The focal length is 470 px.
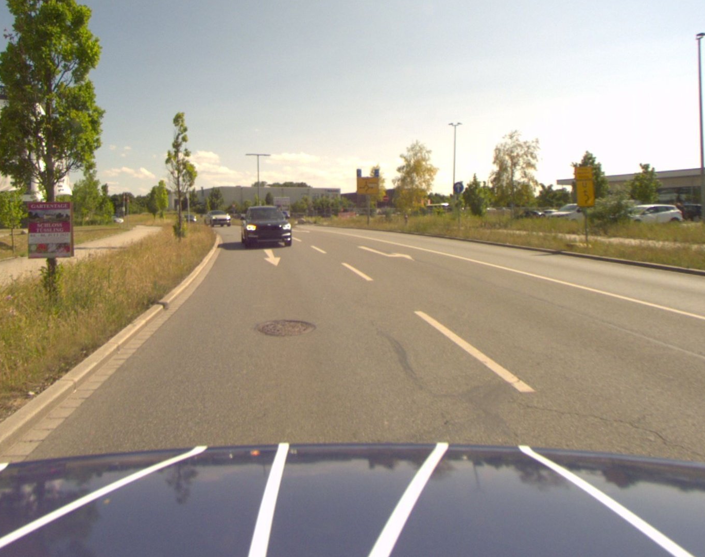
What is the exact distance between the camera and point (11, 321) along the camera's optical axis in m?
5.64

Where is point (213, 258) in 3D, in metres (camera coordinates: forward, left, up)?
(15.62, 4.79, 0.70)

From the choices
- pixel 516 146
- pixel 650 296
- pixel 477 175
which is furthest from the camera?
pixel 477 175

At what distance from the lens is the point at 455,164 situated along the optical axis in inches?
1942

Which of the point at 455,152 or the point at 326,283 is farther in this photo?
the point at 455,152

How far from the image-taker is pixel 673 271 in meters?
12.4

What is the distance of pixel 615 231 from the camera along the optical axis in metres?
22.8

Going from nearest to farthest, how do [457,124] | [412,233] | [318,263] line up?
[318,263], [412,233], [457,124]

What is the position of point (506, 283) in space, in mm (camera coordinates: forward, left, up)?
(10351, -3087, -43)

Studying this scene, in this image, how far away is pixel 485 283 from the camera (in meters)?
10.3

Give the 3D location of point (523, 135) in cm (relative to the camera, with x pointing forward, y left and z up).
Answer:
(3138, -1090, 944)

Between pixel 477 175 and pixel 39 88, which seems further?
pixel 477 175

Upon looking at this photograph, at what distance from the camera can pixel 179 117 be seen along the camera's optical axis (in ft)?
59.7

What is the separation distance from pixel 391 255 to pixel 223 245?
8.66 metres

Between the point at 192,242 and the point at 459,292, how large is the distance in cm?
1292

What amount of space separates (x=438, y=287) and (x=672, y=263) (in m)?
6.90

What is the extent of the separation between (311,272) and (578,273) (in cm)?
641

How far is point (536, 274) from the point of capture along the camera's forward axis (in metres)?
11.8

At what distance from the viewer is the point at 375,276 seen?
1125cm

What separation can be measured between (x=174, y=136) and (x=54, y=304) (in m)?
13.4

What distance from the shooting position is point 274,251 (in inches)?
678

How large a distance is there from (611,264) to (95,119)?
1332cm

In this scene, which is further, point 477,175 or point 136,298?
point 477,175
